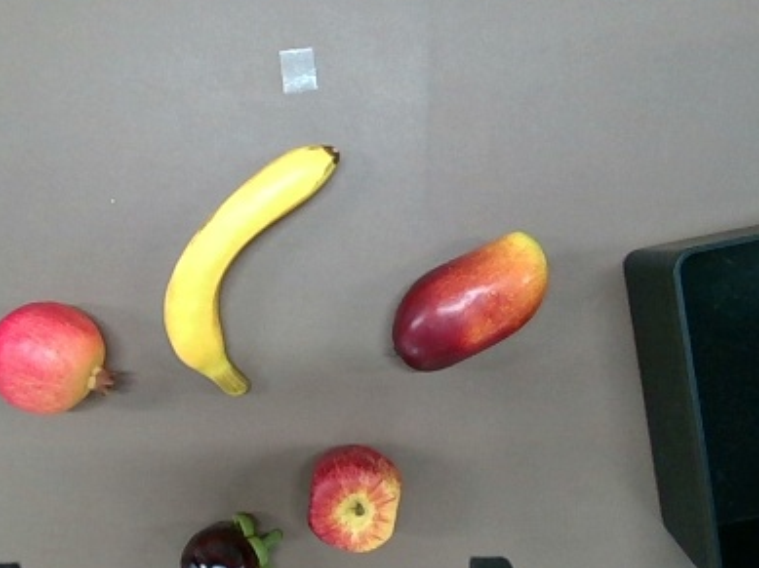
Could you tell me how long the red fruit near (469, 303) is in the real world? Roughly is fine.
roughly 5 inches

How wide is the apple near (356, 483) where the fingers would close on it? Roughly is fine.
roughly 2 inches

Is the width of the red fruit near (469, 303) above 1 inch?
yes

